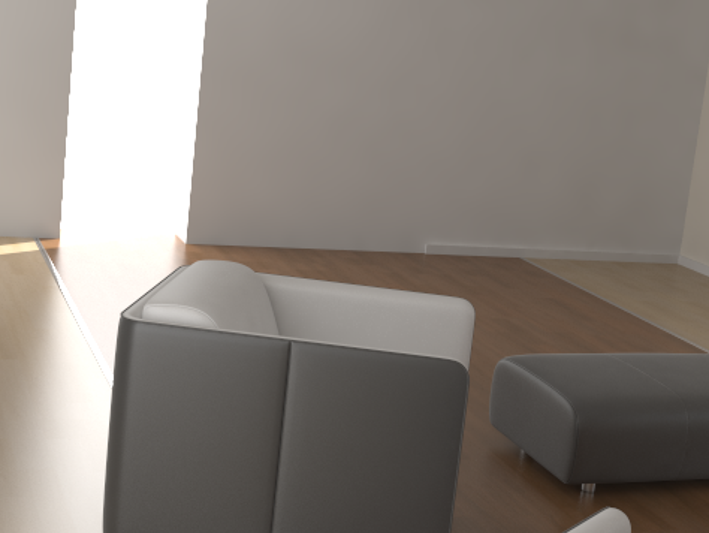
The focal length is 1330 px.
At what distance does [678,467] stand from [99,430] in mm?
1948

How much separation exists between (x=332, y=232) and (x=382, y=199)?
37 centimetres

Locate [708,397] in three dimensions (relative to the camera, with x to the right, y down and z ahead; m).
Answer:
(1.21, 0.45, 4.45)

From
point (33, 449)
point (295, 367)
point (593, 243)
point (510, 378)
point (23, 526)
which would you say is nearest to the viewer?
point (295, 367)

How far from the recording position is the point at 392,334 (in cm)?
408

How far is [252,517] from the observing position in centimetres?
349

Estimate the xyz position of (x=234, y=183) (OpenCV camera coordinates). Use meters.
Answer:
(-0.70, -0.49, 7.86)

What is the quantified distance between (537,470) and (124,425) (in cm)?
166

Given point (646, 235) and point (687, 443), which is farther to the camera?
point (646, 235)

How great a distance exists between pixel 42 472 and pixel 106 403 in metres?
0.72

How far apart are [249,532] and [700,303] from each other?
4829 mm

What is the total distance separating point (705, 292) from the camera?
8.04 m

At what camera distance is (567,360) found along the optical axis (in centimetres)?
472

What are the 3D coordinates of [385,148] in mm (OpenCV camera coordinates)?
(190, -717, 8107)

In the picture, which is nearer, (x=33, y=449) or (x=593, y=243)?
(x=33, y=449)

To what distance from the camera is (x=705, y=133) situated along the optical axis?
343 inches

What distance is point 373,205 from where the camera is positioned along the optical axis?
8.16 metres

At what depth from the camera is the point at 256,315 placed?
3834 millimetres

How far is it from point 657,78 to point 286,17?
2.55 meters

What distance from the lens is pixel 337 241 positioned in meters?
8.15

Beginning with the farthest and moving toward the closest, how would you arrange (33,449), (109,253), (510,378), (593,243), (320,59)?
(593,243), (320,59), (109,253), (510,378), (33,449)

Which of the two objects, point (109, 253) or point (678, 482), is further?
point (109, 253)

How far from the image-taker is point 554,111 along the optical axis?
8415 mm
